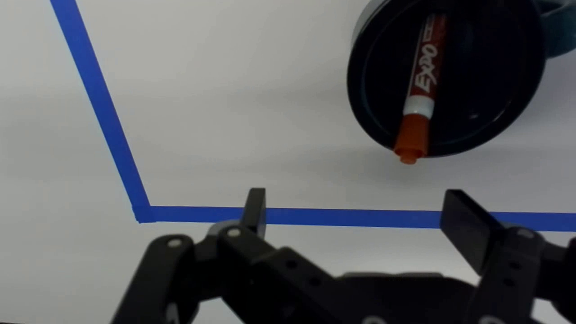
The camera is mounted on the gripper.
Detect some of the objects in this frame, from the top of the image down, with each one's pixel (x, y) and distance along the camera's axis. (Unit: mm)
- blue tape: [67, 12]; 282 mm
- dark blue mug: [497, 51]; 193 mm
- orange Expo marker: [411, 144]; 189 mm
- blue tape: [407, 219]; 353 mm

